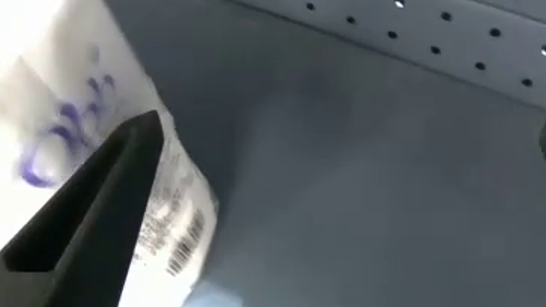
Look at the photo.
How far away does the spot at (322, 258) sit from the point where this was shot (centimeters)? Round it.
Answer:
About 22 cm.
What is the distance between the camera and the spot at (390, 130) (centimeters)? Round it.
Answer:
About 25 cm.
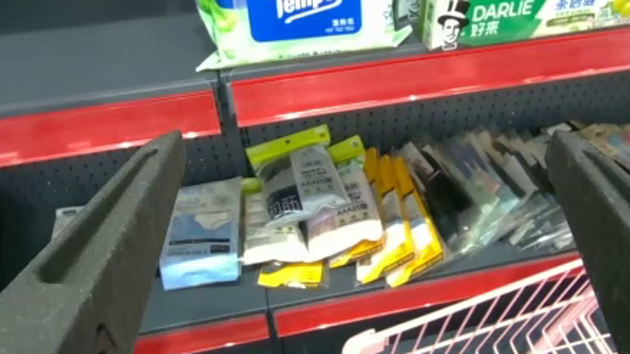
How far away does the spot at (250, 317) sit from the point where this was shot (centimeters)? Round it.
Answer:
About 73 cm.
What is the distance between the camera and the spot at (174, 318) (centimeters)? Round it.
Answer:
About 73 cm.
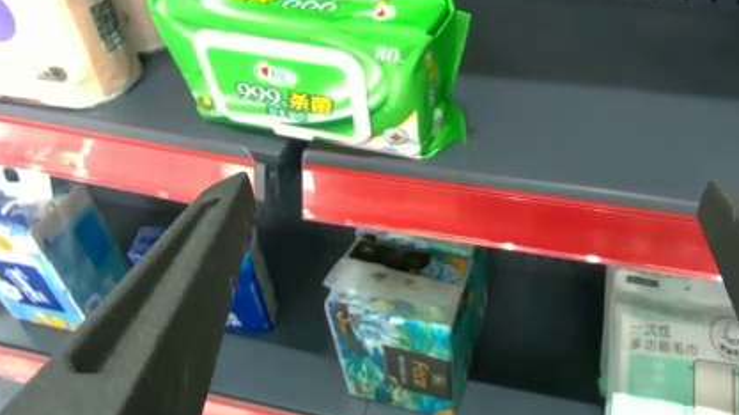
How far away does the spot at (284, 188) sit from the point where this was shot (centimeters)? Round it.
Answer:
About 43 cm.
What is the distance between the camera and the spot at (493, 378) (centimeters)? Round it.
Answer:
About 71 cm.
